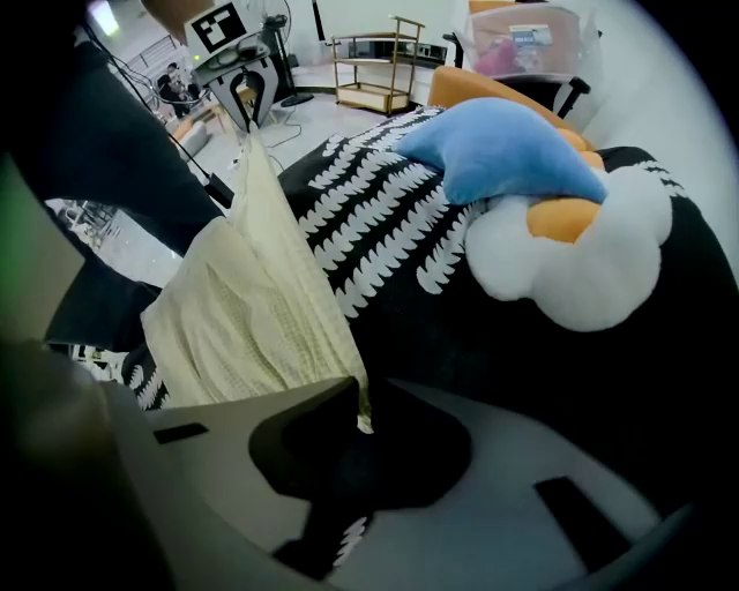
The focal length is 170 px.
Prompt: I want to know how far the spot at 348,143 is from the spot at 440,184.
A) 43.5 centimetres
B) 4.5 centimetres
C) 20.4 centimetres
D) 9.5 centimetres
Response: C

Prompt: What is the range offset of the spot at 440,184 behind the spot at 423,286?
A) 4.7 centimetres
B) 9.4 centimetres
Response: A

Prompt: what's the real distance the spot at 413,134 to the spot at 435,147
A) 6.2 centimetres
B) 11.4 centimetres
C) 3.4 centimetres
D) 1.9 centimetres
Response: A

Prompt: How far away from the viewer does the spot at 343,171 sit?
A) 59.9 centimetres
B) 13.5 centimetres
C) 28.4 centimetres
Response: C

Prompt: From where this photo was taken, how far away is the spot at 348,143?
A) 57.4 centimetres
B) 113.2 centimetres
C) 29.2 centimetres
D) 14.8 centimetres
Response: C

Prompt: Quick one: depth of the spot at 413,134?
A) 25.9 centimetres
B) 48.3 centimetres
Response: A

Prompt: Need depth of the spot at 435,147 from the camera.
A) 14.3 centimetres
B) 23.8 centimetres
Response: B

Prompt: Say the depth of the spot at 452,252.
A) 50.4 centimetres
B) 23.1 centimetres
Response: B

